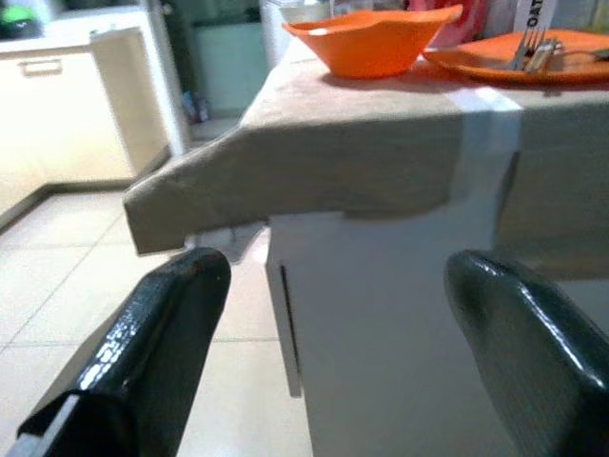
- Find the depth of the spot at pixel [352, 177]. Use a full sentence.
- The picture puts the spot at pixel [352, 177] at a depth of 322 mm.
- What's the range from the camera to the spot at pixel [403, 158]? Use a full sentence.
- In camera coordinates, the spot at pixel [403, 158] has a depth of 314 mm.
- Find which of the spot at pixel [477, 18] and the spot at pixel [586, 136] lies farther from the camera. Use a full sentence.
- For the spot at pixel [477, 18] versus the spot at pixel [586, 136], the deeper object is the spot at pixel [477, 18].
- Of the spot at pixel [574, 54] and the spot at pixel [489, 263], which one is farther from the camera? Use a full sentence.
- Measured from the camera, the farther of the spot at pixel [489, 263] and the spot at pixel [574, 54] is the spot at pixel [574, 54].
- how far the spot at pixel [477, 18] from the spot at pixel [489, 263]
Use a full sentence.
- The spot at pixel [489, 263] lies at a distance from the spot at pixel [477, 18] of about 633 mm.
